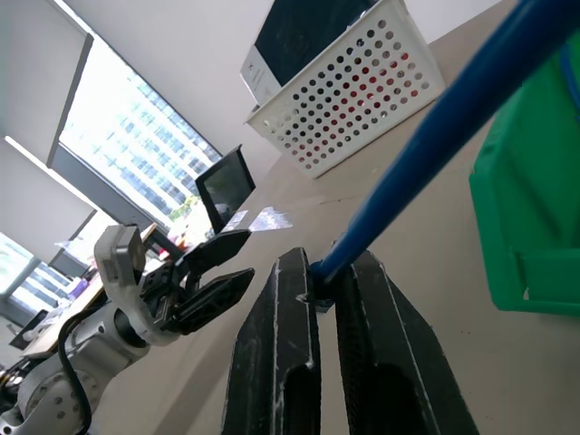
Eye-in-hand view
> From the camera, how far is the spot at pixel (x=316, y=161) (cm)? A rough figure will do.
54 centimeters.
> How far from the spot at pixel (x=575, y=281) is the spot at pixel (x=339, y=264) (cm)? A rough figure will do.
Somewhere around 12 centimeters.
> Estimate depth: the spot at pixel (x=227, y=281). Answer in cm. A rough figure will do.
Approximately 28 centimeters.
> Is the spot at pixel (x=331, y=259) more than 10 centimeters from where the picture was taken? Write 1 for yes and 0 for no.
0
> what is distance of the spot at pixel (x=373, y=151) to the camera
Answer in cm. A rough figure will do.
46 centimeters or so.
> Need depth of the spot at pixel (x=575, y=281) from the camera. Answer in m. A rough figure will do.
It's 0.14 meters away.
